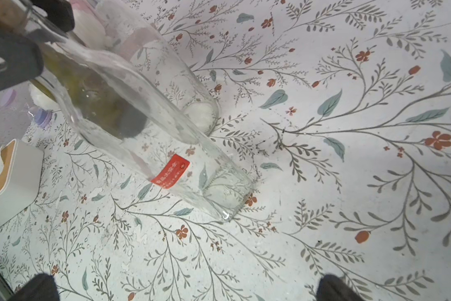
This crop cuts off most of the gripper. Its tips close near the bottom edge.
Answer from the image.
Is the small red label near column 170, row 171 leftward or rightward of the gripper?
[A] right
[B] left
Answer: B
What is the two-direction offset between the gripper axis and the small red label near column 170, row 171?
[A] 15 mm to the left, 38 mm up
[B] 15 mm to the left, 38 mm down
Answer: B
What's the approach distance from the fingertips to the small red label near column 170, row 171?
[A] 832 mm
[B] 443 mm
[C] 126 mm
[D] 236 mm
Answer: C
